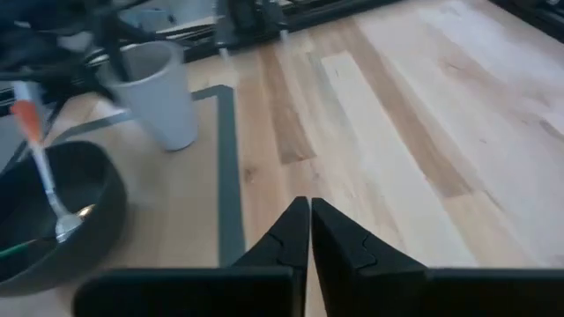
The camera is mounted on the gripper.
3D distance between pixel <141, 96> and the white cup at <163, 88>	2cm
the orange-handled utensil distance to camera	30cm
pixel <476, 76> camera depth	33cm
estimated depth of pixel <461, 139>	28cm
